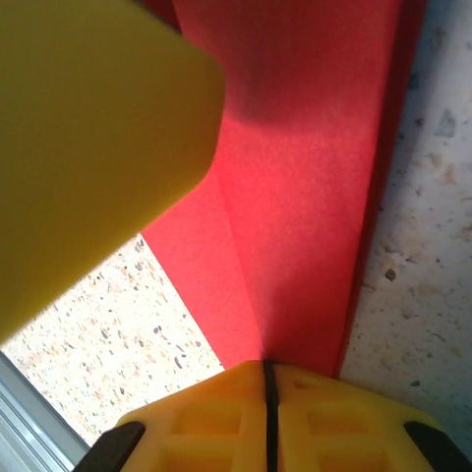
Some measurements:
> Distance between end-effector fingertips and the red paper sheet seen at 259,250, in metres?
0.036 metres.
